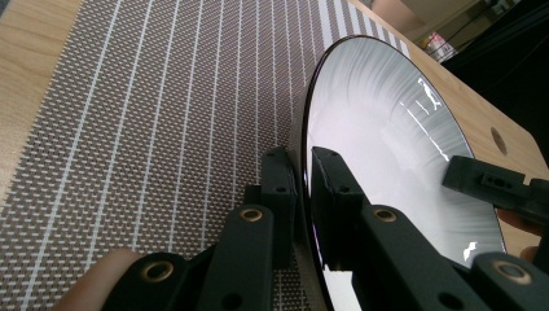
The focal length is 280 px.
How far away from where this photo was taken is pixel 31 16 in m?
0.108

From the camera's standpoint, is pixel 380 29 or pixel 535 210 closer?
pixel 535 210

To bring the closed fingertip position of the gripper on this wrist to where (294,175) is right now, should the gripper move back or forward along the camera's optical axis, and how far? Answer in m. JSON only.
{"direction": "back", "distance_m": 0.025}

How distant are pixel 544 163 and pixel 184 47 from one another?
71.2 centimetres

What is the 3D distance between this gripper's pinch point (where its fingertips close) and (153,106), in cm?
7.0

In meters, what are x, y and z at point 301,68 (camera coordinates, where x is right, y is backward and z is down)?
(0.018, -0.197, -0.061)

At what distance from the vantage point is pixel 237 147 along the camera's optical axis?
14.2cm

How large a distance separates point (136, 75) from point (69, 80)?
0.025 metres

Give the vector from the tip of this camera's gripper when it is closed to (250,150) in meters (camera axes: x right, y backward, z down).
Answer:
(-0.022, -0.032, -0.010)

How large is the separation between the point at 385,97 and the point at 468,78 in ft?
4.751

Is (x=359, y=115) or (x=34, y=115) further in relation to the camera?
(x=359, y=115)

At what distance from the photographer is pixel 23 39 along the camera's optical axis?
0.340 feet

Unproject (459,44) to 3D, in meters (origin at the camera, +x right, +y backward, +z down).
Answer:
(1.144, -1.730, -0.689)

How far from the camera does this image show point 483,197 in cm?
17.9

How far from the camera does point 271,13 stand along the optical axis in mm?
199

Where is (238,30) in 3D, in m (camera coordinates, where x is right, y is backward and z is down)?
(-0.022, -0.173, -0.077)

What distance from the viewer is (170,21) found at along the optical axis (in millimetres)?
145

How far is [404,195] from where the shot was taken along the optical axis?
0.183 meters

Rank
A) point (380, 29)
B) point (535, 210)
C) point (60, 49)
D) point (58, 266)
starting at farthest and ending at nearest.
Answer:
1. point (380, 29)
2. point (535, 210)
3. point (60, 49)
4. point (58, 266)

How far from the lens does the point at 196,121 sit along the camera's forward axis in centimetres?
13.4

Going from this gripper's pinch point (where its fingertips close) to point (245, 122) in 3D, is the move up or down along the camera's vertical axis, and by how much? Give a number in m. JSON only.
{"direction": "up", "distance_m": 0.025}

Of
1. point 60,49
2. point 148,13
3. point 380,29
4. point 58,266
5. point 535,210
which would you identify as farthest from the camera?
point 380,29

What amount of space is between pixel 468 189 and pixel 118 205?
0.659 ft

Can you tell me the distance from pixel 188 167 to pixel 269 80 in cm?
8.0

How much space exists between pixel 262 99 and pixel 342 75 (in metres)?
0.049

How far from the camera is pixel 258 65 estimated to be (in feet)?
0.564
